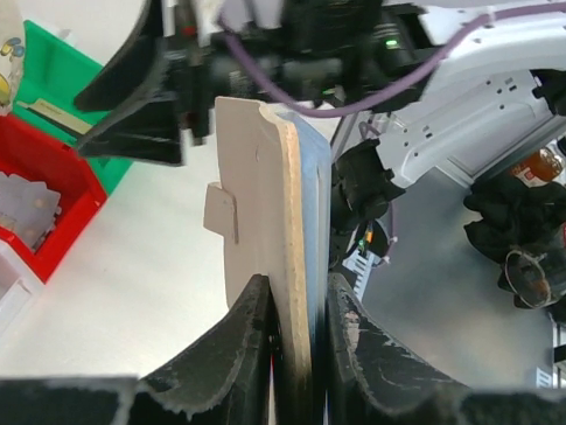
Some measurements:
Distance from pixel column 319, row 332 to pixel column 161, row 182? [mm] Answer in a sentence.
The distance is about 561 millimetres.
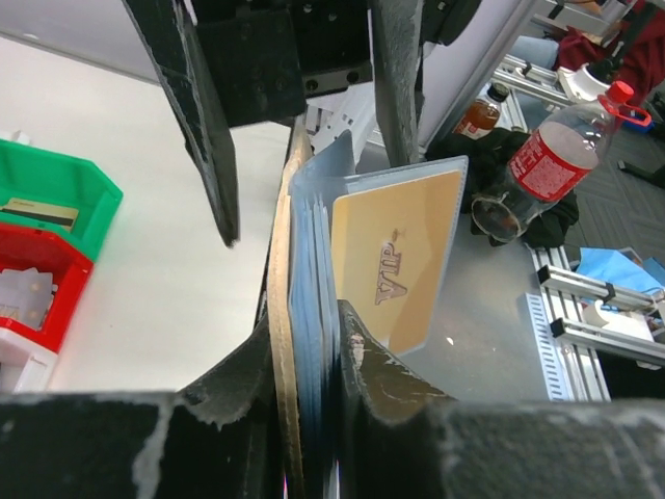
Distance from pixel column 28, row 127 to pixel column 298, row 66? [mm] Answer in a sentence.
The distance is about 649 millimetres.
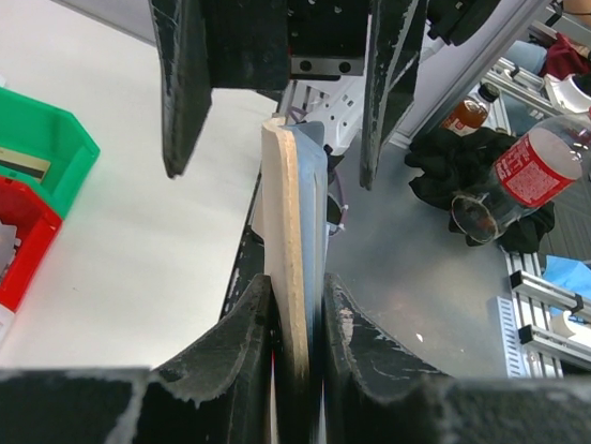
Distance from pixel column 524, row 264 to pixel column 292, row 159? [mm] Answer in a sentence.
The distance is about 934 millimetres.
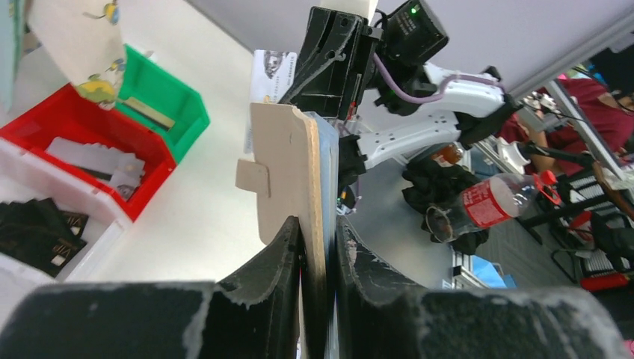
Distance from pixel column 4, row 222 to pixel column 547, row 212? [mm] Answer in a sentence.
The distance is about 4296 millimetres.
